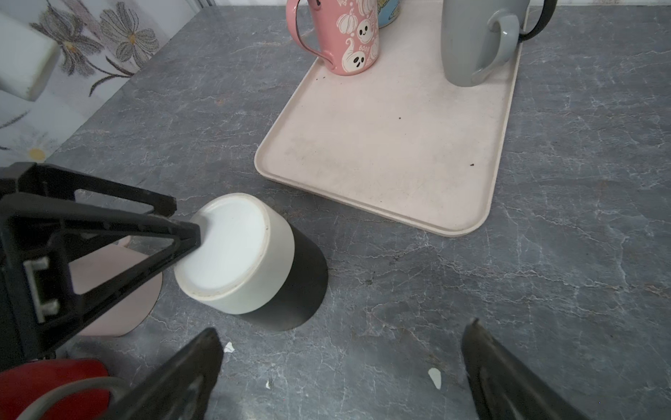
If you stretched a string from the mug at (243, 256) straight to point (112, 225), how long would it be? Answer: about 6.6 cm
Depth-wise, which is further back, point (356, 102) or the mug at (243, 256)? Answer: point (356, 102)
Where along the depth axis is point (282, 152), counting from the camera? Answer: about 31.8 cm
